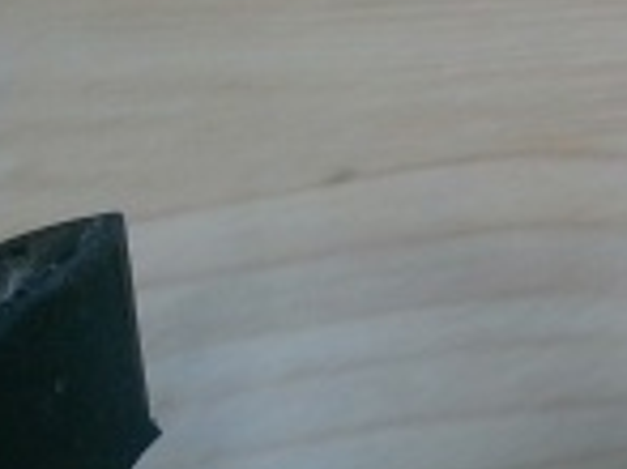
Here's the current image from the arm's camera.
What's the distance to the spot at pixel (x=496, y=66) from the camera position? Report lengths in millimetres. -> 158 millimetres.
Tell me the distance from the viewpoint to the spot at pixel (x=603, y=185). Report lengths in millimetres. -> 144 millimetres.
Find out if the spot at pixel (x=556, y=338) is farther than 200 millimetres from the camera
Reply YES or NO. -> NO.
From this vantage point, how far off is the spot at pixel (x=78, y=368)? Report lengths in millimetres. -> 87 millimetres.
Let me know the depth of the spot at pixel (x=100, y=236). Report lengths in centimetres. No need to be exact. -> 9 centimetres.
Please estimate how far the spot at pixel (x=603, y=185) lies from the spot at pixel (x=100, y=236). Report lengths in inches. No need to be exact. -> 3 inches.
